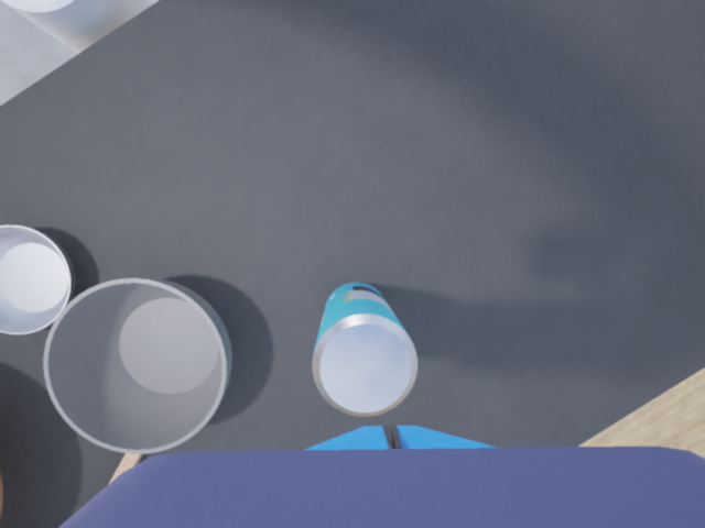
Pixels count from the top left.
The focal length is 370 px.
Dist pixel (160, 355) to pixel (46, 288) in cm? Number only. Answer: 10.6
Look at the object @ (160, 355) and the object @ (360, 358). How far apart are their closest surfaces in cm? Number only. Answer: 6.9
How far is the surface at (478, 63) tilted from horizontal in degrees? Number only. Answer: 0
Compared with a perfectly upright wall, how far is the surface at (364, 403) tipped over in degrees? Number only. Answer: 90
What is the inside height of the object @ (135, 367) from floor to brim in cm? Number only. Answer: 5.0
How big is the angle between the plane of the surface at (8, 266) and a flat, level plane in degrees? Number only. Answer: 0
